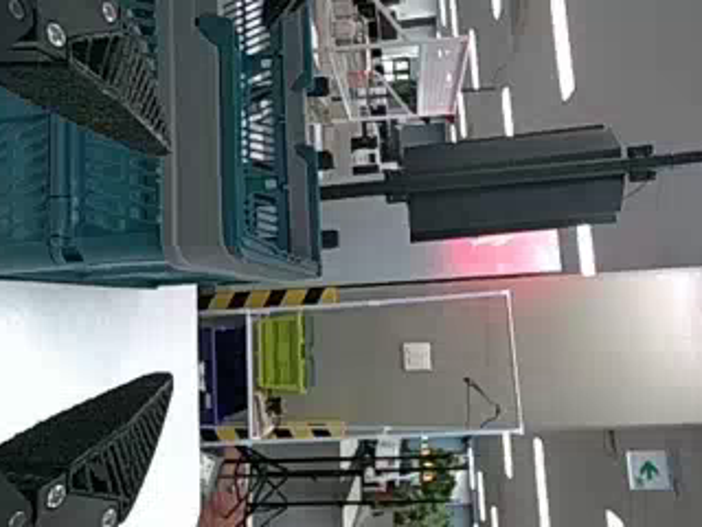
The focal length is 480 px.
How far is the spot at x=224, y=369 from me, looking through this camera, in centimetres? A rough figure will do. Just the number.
212

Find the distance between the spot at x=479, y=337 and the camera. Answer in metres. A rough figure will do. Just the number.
2.24

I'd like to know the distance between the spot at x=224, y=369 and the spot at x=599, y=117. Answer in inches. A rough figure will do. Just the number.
134

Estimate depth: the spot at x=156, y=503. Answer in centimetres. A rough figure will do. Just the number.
56

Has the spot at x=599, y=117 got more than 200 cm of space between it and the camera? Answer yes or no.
yes

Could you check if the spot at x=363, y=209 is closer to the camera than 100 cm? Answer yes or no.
no

